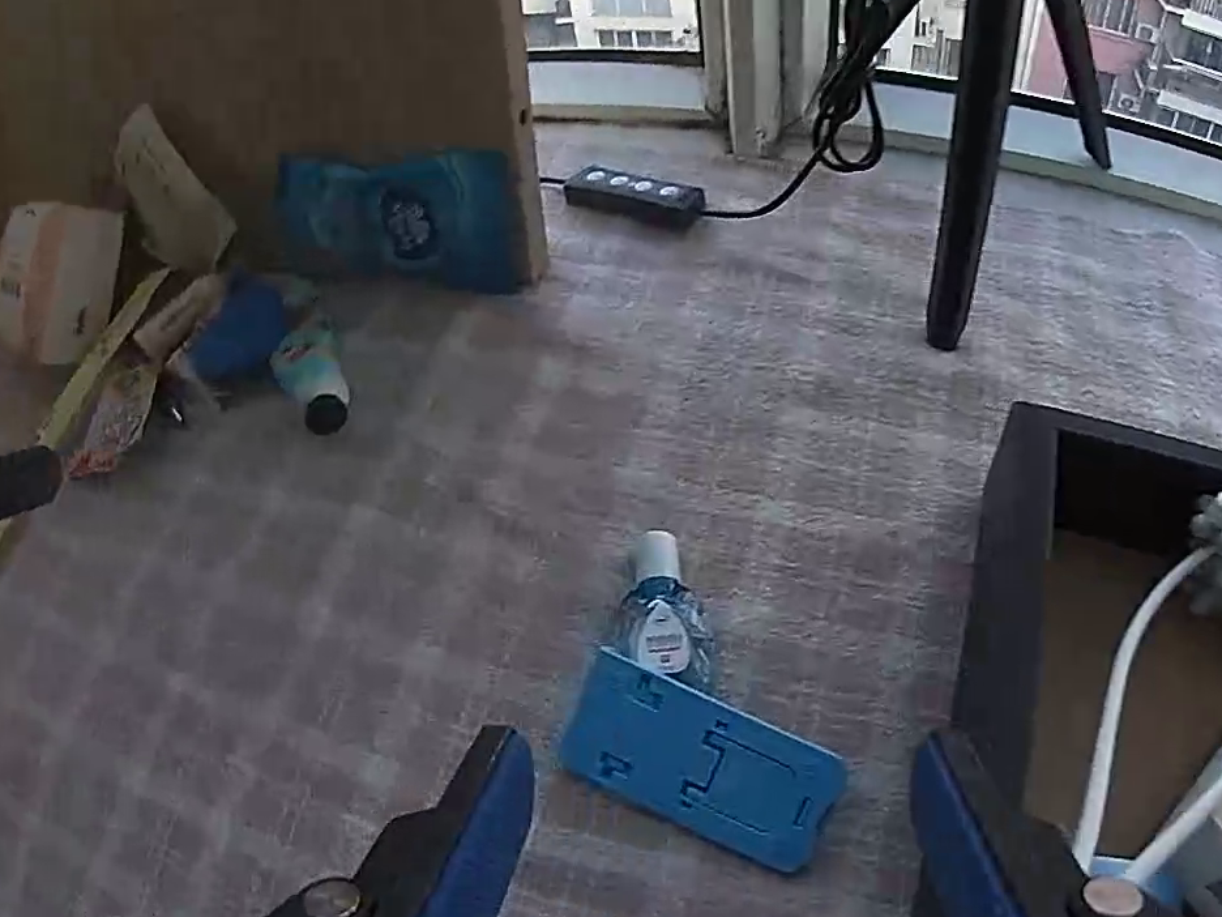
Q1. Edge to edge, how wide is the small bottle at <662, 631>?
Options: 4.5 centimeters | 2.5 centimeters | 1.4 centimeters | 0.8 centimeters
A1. 2.5 centimeters

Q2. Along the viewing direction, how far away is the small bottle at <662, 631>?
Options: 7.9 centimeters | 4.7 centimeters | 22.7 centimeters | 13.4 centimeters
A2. 22.7 centimeters

